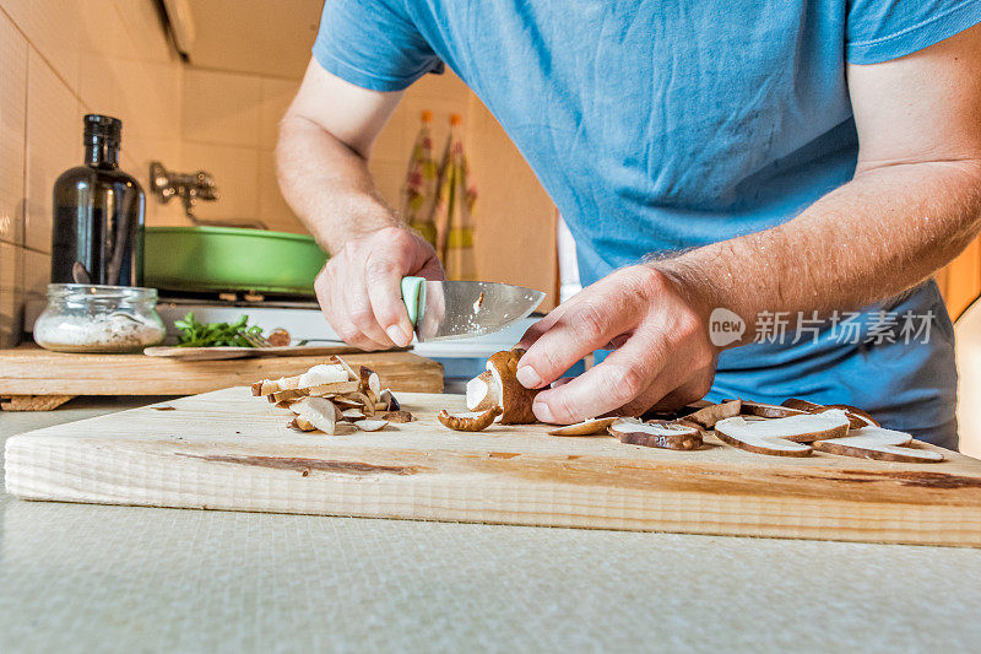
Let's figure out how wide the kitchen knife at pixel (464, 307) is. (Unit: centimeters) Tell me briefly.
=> Roughly 5.1 centimetres.
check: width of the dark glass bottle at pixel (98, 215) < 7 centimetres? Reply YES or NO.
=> NO.
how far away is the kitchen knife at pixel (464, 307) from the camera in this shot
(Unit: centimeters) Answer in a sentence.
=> I'd say 80.7 centimetres.
